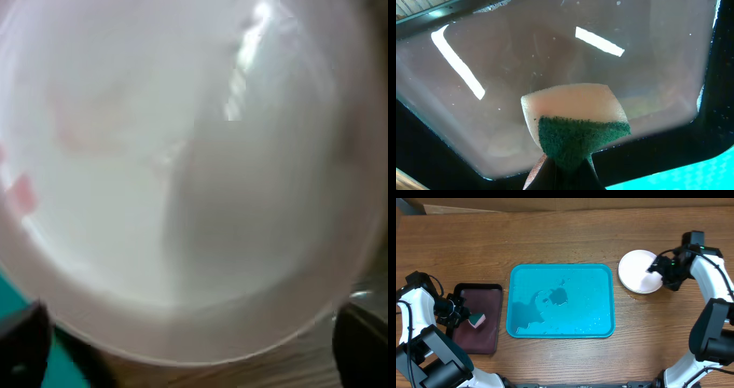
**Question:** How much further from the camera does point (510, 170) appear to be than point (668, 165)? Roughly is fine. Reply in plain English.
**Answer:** 0.04m.

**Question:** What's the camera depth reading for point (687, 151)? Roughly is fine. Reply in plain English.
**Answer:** The camera is 0.17m from point (687, 151).

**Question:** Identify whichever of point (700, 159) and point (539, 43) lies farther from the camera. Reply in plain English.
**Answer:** Point (700, 159), by depth.

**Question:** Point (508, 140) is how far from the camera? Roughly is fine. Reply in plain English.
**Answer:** It's about 0.18m away.

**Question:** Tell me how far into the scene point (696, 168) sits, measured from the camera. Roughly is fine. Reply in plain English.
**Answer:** 0.24m, roughly.

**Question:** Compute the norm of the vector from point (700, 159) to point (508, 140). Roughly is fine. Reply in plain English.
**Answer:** Around 0.19m.

